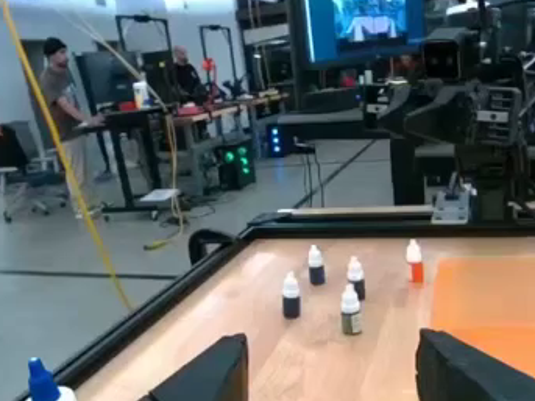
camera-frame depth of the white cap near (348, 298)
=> 49.7 centimeters.
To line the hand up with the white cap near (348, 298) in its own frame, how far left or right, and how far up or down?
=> Right by 5.4 centimeters, down by 15.3 centimeters.
